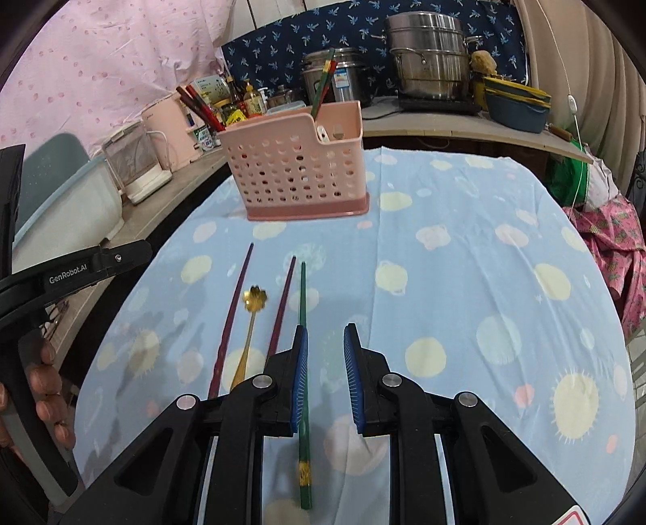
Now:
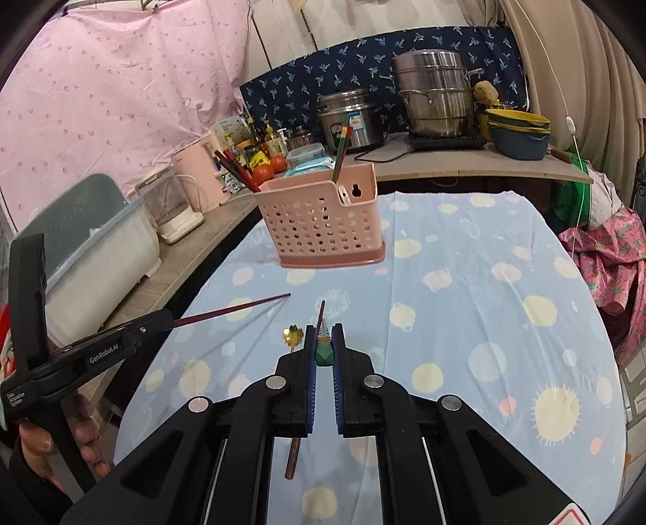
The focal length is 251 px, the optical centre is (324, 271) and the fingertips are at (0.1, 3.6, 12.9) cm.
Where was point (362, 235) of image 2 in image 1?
[342, 180]
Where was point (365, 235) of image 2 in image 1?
[347, 181]
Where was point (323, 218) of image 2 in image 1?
[296, 159]
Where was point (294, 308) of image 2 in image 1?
[258, 268]
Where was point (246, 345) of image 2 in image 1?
[201, 311]
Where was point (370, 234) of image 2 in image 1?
[352, 180]
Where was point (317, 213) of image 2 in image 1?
[290, 153]
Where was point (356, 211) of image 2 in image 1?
[337, 151]
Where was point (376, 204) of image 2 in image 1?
[362, 144]
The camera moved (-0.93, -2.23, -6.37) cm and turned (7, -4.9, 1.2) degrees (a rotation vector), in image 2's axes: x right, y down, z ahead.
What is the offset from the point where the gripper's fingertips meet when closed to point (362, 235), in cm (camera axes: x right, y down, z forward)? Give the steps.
Same point in image 1: (342, 180)
Lens distortion: too large to triangulate
Depth ≈ 37.2 cm
Right of the camera = (x - centre x) × depth / focal length = (362 - 324) × 37.2 / 251 = 5.6 cm
Down from the camera = (y - centre y) × depth / focal length = (235 - 271) × 37.2 / 251 = -5.3 cm
Offset = (right, down, depth) - fingertips = (5.6, -5.3, 37.2) - (0.1, 3.6, 12.9) = (5.5, -8.9, 24.3) cm
If I closed now, would that point be between the fingertips? no
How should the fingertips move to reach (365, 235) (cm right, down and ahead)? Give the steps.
Same point in image 1: (347, 181)
Lens distortion: too large to triangulate
Depth ≈ 37.2 cm
Right of the camera = (x - centre x) × depth / focal length = (365 - 324) × 37.2 / 251 = 6.1 cm
Down from the camera = (y - centre y) × depth / focal length = (235 - 271) × 37.2 / 251 = -5.3 cm
Offset = (right, down, depth) - fingertips = (6.1, -5.3, 37.2) - (0.1, 3.6, 12.9) = (6.0, -8.9, 24.3) cm
If I closed now, would that point be between the fingertips? no
